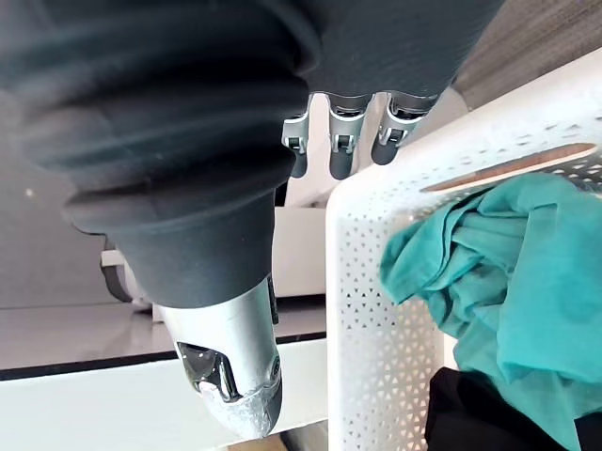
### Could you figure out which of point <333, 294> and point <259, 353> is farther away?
point <333, 294>

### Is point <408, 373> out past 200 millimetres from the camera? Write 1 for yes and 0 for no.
1

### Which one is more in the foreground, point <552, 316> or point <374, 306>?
point <552, 316>

